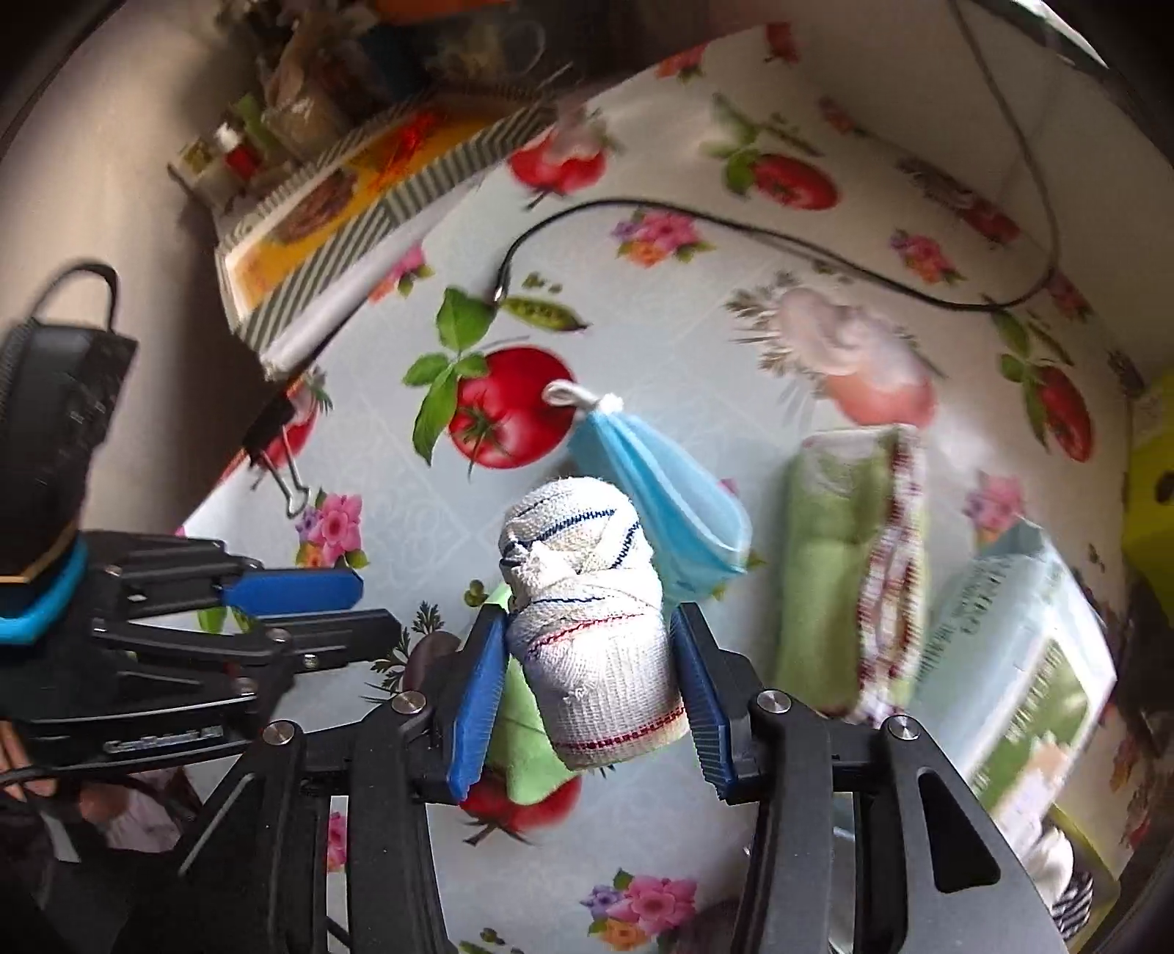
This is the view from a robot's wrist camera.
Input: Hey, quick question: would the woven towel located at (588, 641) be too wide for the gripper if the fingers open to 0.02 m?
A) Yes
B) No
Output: A
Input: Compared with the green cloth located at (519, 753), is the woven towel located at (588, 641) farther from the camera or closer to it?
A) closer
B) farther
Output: A
